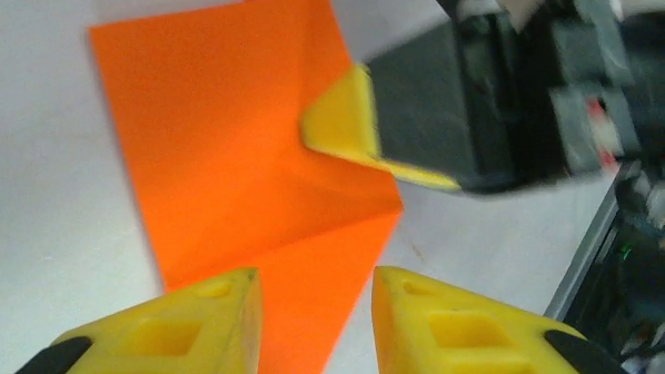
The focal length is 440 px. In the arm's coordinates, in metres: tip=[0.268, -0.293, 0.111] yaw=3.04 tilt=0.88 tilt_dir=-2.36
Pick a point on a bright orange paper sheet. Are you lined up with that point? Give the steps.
Bright orange paper sheet: pixel (209, 87)
Spot straight below the gripper: (174, 256)
Gap right in the picture ≈ 0.009 m
Gap up in the picture ≈ 0.066 m
Picture right, in the arm's axes = (cos(yaw), sin(yaw)) = (cos(3.04), sin(3.04)) = (-0.995, 0.101)
Picture up, in the arm's axes = (-sin(yaw), cos(yaw)) = (-0.101, -0.995)
Move = gap right * picture right + gap up * picture up = 0.009 * (-0.995, 0.101) + 0.066 * (-0.101, -0.995) = (-0.016, -0.065) m
Target = tip + move = (0.268, -0.293) + (-0.016, -0.065) = (0.252, -0.358) m
Length of the move = sqrt((-0.016)^2 + (-0.065)^2) = 0.067 m
Lined up (within 0.02 m)? 0.067 >= 0.02, so no
